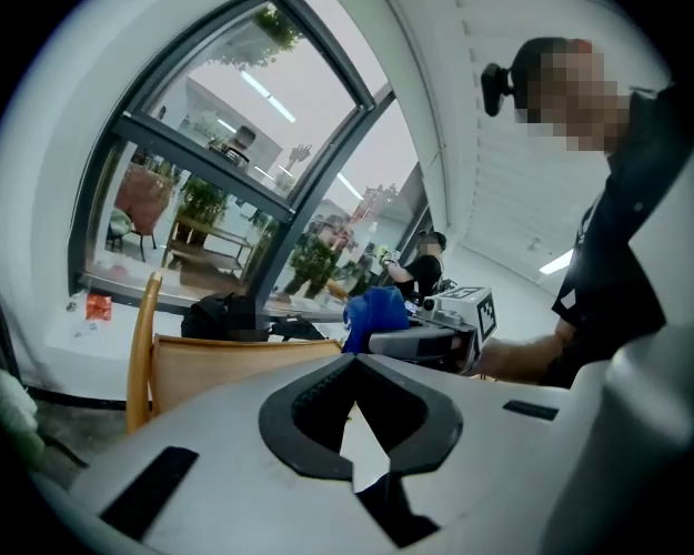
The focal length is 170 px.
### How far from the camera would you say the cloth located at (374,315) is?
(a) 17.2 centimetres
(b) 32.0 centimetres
(a) 17.2 centimetres

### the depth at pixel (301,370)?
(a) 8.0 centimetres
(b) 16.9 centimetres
(a) 8.0 centimetres

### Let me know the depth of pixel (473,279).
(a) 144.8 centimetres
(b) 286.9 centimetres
(b) 286.9 centimetres

